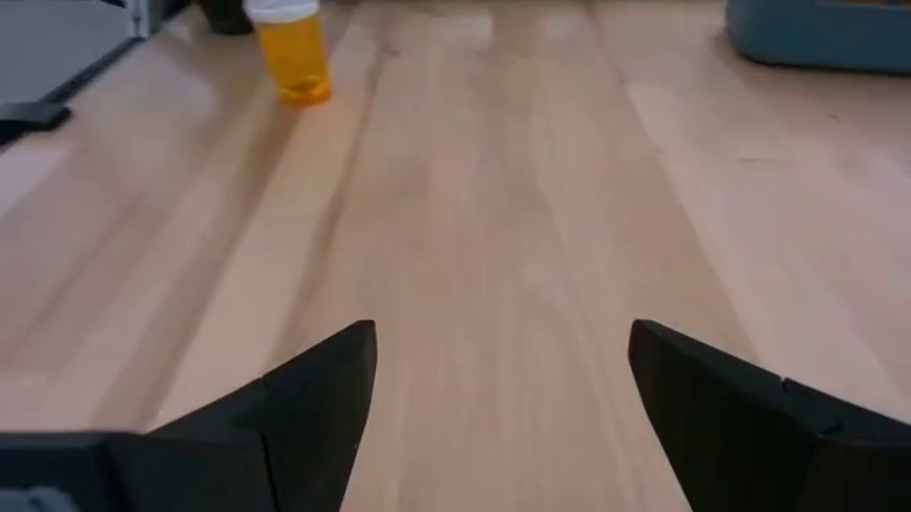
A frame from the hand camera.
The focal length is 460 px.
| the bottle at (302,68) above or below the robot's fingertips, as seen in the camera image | Above |
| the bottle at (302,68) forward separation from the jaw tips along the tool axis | 24.5 cm |
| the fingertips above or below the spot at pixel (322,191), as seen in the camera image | Below |
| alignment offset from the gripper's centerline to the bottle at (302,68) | Left by 11.8 cm / up by 6.7 cm |
